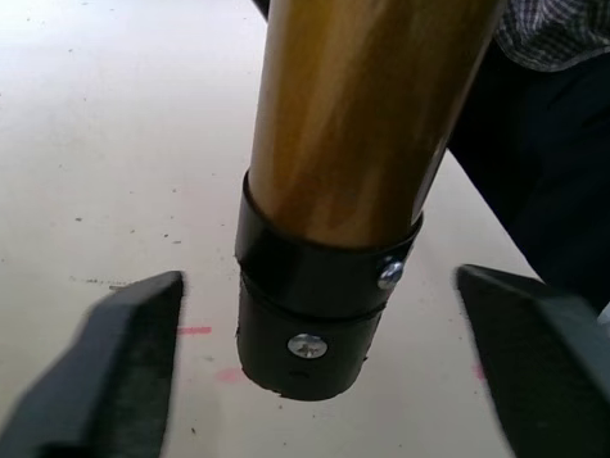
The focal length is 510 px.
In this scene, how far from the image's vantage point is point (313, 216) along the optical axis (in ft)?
0.249

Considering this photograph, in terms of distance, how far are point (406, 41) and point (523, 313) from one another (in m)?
0.043

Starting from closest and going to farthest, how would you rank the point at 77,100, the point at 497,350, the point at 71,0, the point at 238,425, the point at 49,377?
the point at 49,377, the point at 497,350, the point at 238,425, the point at 77,100, the point at 71,0

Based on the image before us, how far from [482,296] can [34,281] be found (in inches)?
5.32

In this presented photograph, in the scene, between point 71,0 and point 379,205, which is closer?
point 379,205

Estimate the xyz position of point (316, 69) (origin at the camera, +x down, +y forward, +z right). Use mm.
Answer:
(-21, 66, 1)

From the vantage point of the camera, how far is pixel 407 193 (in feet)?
0.260

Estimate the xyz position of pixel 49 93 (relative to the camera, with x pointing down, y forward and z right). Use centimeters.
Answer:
(-6.7, 24.2, -12.6)

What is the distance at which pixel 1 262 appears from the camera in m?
0.159

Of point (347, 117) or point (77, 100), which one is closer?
point (347, 117)

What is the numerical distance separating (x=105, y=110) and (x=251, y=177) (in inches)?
7.57

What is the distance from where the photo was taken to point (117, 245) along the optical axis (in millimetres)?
174

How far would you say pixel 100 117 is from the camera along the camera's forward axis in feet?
0.766

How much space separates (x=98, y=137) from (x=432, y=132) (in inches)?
7.33

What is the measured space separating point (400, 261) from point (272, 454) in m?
0.068

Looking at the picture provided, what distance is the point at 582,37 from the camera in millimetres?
635

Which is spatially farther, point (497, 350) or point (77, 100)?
point (77, 100)

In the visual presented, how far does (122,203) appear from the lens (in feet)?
0.627

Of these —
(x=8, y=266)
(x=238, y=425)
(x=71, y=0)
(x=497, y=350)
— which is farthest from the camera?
(x=71, y=0)

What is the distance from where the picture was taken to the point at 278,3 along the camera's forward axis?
0.204ft

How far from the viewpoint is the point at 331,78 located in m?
0.066

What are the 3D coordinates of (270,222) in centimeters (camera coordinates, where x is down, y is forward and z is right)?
(-0.1, 7.2, -0.5)
